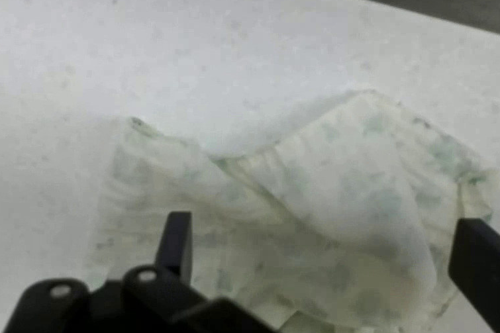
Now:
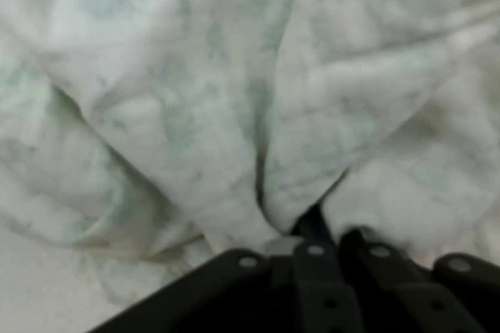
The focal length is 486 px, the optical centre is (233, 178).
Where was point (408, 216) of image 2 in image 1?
out of view
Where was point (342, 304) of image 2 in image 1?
on the gripper
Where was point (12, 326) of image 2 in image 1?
out of view
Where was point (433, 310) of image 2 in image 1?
on the gripper
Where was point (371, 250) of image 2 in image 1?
on the gripper
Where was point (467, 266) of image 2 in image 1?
on the gripper
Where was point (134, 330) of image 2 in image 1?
on the gripper
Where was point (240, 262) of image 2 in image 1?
on the gripper
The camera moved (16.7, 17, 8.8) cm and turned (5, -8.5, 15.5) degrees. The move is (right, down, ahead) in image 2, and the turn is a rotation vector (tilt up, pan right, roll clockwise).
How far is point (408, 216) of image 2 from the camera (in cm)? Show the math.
Match in image 1: out of view, so can't triangulate
Depth by eye ≈ 13.8 cm
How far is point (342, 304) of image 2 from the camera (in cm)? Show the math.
Match in image 1: it moves with the camera, so can't triangulate
Depth by eye ≈ 9.7 cm
